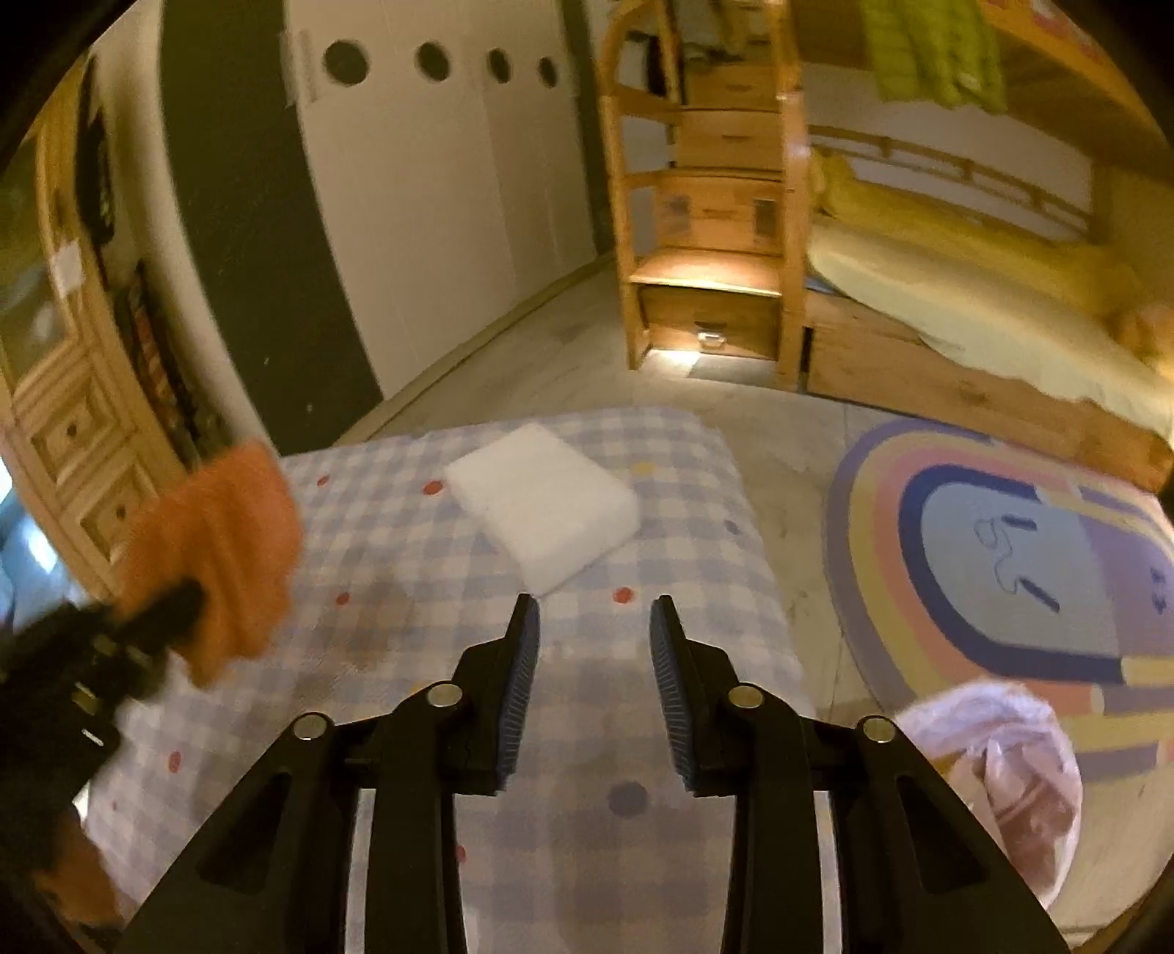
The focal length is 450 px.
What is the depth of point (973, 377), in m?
0.801
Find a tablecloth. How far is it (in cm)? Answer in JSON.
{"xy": [412, 588], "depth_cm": 23.0}
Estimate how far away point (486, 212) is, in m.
1.372
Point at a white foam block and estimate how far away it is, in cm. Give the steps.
Pixel: (544, 503)
Opposite edges: (491, 540), (594, 460)
Size in pixels = √((594 - 491)² + (540 - 460)²) = 130 px
True size ≈ 6.9 cm
Depth = focal length · true size / size in pixels = 450 · 6.9 / 130 = 23.9 cm
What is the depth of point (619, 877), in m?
0.118
